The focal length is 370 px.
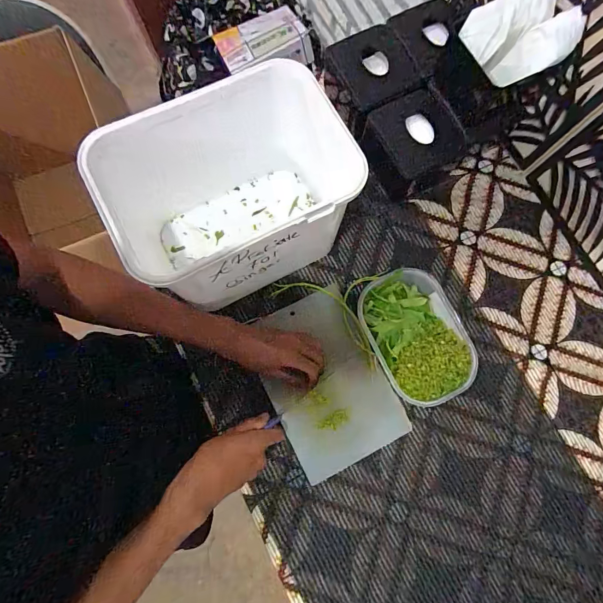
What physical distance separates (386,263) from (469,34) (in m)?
0.328

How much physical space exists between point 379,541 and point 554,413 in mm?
326

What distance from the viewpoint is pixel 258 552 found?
1281 mm

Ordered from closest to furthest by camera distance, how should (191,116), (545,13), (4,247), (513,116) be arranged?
(4,247) → (191,116) → (545,13) → (513,116)

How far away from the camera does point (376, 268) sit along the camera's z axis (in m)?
0.594

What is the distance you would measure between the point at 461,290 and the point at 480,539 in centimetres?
36.5

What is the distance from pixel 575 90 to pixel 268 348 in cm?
56.5

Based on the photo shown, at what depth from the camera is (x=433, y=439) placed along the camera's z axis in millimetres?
534

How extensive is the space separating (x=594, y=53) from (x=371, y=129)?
30.0 cm

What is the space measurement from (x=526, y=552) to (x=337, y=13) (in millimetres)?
1515

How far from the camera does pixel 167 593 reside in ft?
4.162

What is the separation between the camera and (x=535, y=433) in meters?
0.538

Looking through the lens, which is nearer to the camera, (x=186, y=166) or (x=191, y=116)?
(x=191, y=116)

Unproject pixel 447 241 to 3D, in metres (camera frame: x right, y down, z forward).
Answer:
(0.248, -0.100, 0.612)

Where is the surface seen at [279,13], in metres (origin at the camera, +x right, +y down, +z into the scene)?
(-0.080, -1.086, 1.412)

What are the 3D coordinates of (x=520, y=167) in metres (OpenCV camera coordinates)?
(0.392, -0.239, 0.647)

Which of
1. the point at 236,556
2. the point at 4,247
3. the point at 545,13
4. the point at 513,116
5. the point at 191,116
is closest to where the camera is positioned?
the point at 4,247

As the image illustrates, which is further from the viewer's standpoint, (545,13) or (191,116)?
(545,13)

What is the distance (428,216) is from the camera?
61.9 centimetres

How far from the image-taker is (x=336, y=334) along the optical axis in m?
0.556

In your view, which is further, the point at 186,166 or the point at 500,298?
the point at 500,298

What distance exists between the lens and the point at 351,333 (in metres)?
0.555

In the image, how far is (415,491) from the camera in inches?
20.47
